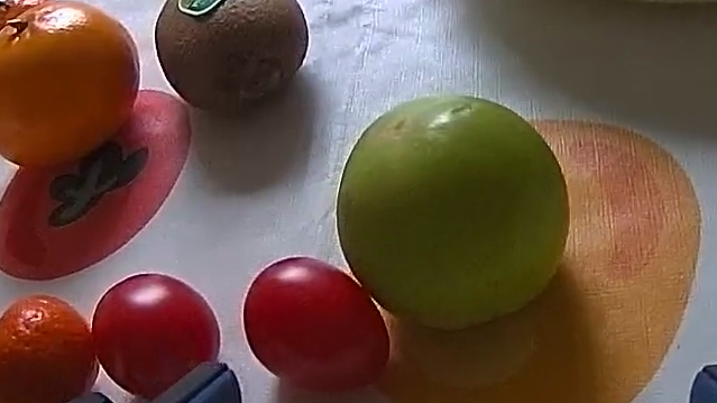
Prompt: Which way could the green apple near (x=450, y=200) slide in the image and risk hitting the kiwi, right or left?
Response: left

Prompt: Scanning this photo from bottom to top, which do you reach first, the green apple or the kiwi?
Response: the green apple

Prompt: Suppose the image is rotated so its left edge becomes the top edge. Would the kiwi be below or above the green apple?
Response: above

